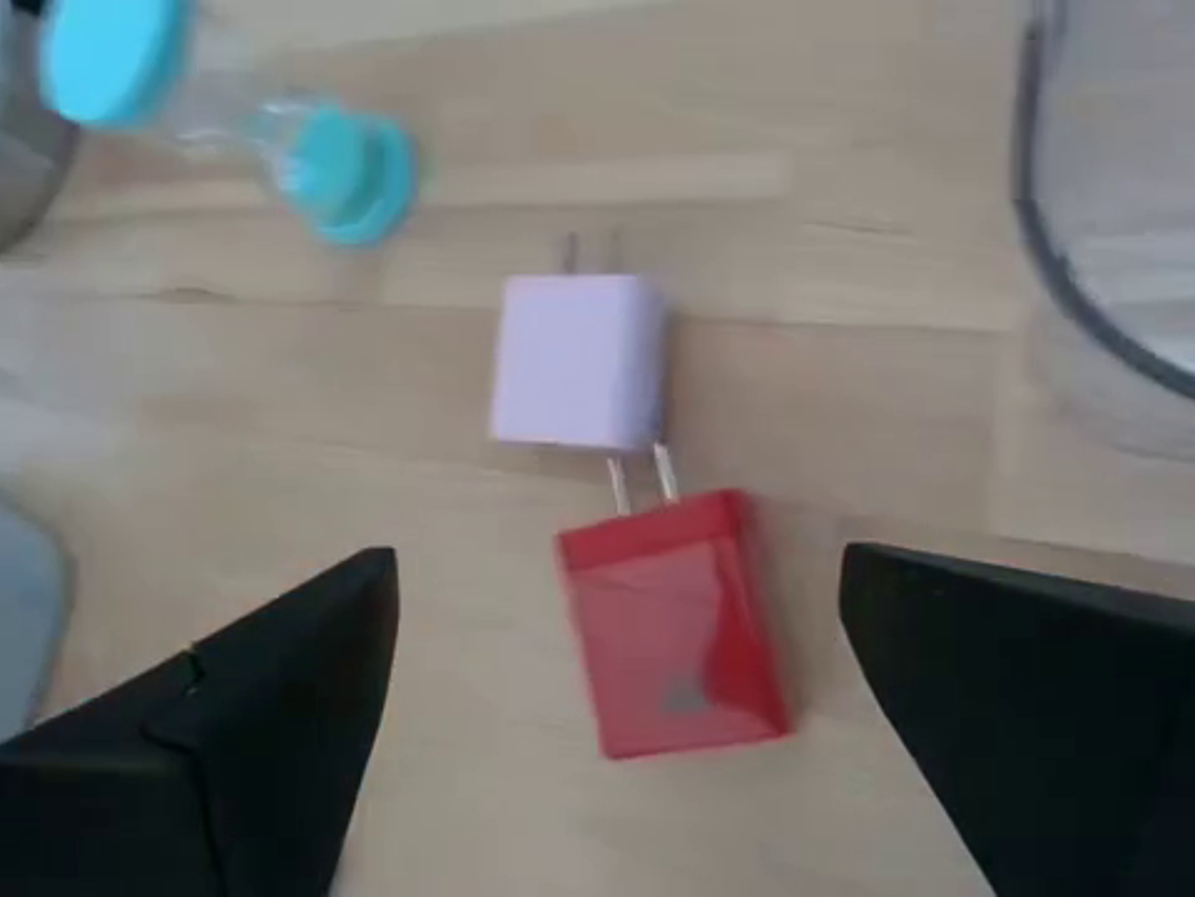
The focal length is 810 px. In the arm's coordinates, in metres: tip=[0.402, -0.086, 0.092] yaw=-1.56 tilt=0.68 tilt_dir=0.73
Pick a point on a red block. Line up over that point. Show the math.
Red block: pixel (680, 621)
Where the gripper would land: (791, 570)
Offset right in the picture: about -0.019 m
Offset up in the picture: about -0.011 m
Picture right, in the arm's axes = (cos(yaw), sin(yaw)) = (cos(-1.56), sin(-1.56)) = (0.011, -1.000)
Picture up, in the arm's axes = (-sin(yaw), cos(yaw)) = (1.000, 0.011)
Move = offset right * picture right + offset up * picture up = -0.019 * (0.011, -1.000) + (-0.011) * (1.000, 0.011) = (-0.011, 0.019) m
Target = tip + move = (0.402, -0.086) + (-0.011, 0.019) = (0.391, -0.067) m
Distance to move = sqrt((-0.011)^2 + 0.019^2) = 0.022 m
Lined up before moving (within 0.02 m)? 0.022 >= 0.02, so no
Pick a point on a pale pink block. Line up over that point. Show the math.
Pale pink block: pixel (583, 362)
Where the gripper would land: (791, 570)
Offset right in the picture: about -0.042 m
Offset up in the picture: about 0.050 m
Picture right, in the arm's axes = (cos(yaw), sin(yaw)) = (cos(-1.56), sin(-1.56)) = (0.011, -1.000)
Picture up, in the arm's axes = (-sin(yaw), cos(yaw)) = (1.000, 0.011)
Move = offset right * picture right + offset up * picture up = -0.042 * (0.011, -1.000) + 0.050 * (1.000, 0.011) = (0.050, 0.043) m
Target = tip + move = (0.402, -0.086) + (0.050, 0.043) = (0.452, -0.043) m
Distance to move = sqrt(0.050^2 + 0.043^2) = 0.066 m
Lined up before moving (within 0.02 m)? 0.066 >= 0.02, so no
